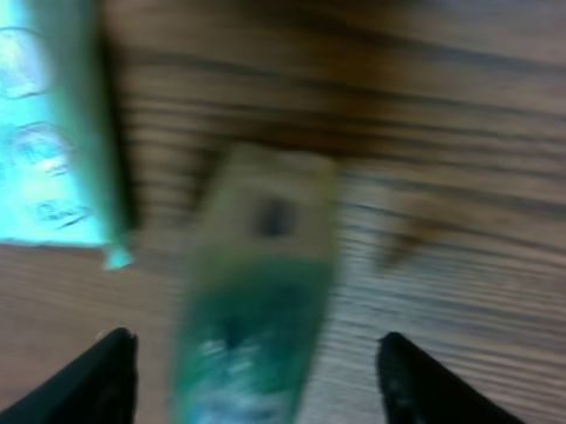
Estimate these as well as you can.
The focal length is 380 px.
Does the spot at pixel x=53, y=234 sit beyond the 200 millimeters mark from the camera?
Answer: no
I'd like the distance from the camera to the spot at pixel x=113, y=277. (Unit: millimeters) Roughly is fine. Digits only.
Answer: 133
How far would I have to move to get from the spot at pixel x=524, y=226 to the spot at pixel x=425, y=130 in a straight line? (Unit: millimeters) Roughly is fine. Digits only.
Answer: 36
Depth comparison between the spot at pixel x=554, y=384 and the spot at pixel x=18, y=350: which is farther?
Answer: spot at pixel x=18, y=350
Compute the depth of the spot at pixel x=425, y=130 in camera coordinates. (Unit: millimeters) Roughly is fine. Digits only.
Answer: 92
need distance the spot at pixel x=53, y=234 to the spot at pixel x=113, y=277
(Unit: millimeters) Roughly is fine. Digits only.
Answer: 37
